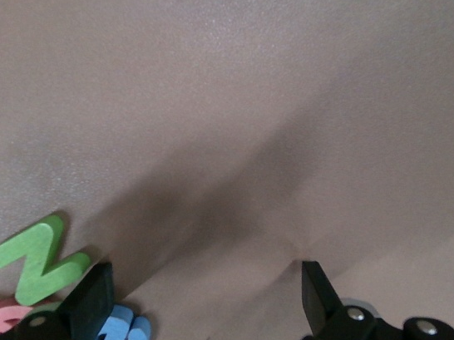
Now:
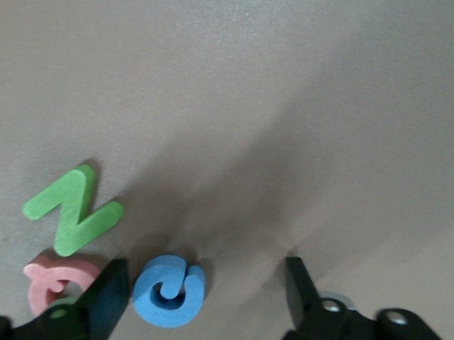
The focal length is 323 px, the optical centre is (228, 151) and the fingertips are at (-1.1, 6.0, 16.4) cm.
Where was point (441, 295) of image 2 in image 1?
out of view
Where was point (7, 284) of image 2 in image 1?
out of view
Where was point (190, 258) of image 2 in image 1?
[137, 310]
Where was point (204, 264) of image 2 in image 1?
[151, 317]
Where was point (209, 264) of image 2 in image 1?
[155, 317]
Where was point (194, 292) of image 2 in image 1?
out of view
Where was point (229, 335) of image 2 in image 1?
out of view
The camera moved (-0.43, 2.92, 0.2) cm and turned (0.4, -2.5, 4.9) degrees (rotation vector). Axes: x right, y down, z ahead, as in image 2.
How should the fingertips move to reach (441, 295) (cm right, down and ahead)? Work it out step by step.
In image 1: out of view, so can't triangulate
Depth ≈ 15.2 cm
Right of the camera ≈ 10.2 cm
Down from the camera ≈ 6.9 cm
Offset = (right, down, depth) − fingertips = (10.2, 6.9, 15.2) − (-1.1, 6.0, 16.4) = (11.3, 0.9, -1.2) cm
Is that point where the fingertips would close? no
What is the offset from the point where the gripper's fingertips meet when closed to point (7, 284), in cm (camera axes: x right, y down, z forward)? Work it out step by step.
In image 1: out of view, so can't triangulate
Depth ≈ 14.6 cm
Right of the camera = (x − centre x) × depth / focal length = (7 − 228) × 14.6 / 323 = -10.0 cm
Down from the camera = (y − centre y) × depth / focal length = (284 − 151) × 14.6 / 323 = 6.0 cm
Offset = (right, down, depth) − fingertips = (-10.0, 6.0, 14.6) − (-1.1, 6.0, 16.4) = (-8.9, 0.0, -1.8) cm
Is that point where the fingertips would close? no
